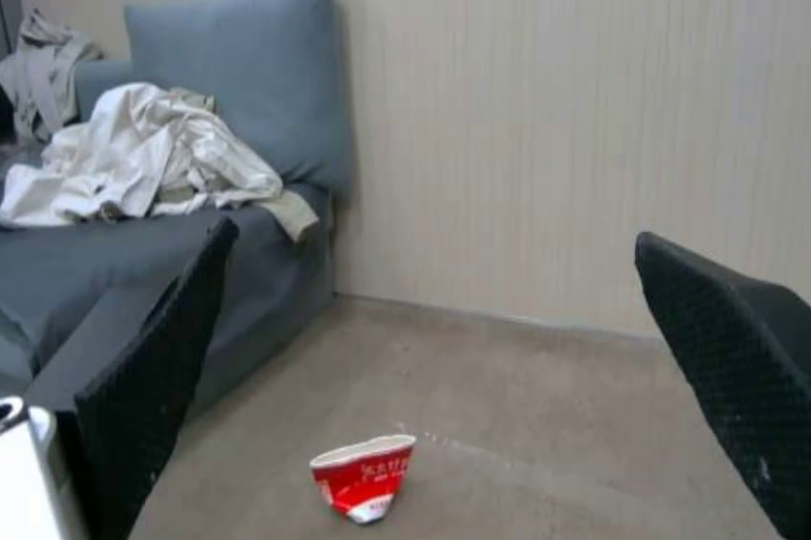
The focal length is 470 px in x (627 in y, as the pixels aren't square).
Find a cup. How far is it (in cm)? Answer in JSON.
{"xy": [364, 477], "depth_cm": 69.9}
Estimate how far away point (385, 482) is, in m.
0.711
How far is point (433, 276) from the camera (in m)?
1.243
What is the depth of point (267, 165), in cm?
113.6
